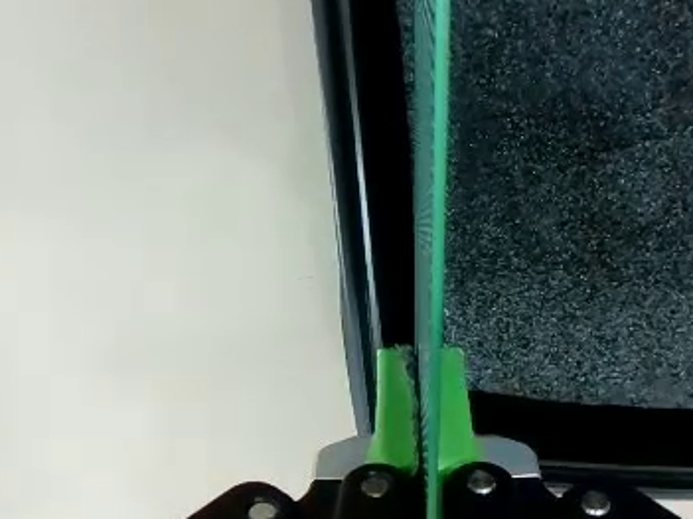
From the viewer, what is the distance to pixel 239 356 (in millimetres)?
244

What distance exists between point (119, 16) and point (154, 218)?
66mm

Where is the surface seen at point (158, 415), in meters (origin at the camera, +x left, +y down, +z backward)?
(0.075, 0.063, -0.274)

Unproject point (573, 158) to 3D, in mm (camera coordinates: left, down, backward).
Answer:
(-55, -24, -164)

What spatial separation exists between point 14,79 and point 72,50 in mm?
30

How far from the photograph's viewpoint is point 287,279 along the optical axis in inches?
8.77

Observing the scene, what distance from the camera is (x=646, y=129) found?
0.510ft

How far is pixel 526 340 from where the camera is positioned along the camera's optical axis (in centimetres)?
19.2

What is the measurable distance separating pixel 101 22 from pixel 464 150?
0.119 meters

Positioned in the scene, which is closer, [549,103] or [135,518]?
[549,103]

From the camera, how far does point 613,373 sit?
189 millimetres

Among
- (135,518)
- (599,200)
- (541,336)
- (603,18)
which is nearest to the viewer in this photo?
(603,18)

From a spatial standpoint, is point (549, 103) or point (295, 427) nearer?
point (549, 103)

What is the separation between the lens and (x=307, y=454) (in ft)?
0.844

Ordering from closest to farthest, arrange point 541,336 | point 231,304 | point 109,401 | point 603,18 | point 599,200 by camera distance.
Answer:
point 603,18 < point 599,200 < point 541,336 < point 231,304 < point 109,401

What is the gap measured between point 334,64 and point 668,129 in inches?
3.16

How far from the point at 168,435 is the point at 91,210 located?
9.9cm

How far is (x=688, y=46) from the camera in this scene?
14.3 cm

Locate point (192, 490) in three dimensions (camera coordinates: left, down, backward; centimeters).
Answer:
(6.7, 10.0, -29.1)

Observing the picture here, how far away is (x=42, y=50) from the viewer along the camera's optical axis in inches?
8.42

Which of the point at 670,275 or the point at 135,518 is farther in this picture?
the point at 135,518

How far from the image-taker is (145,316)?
250mm
